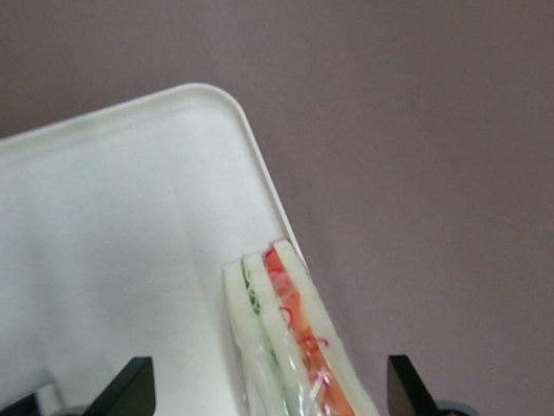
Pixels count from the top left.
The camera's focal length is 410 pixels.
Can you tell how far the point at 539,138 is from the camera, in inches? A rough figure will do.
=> Close to 13 inches.
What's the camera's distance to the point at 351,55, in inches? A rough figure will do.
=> Somewhere near 13 inches.
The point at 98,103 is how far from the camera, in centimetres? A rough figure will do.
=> About 29 centimetres from the camera.
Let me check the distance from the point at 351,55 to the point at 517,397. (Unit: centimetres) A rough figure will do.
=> Just about 29 centimetres.
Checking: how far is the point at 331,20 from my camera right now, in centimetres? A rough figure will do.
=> Roughly 32 centimetres from the viewpoint.
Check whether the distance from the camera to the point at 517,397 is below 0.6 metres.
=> Yes
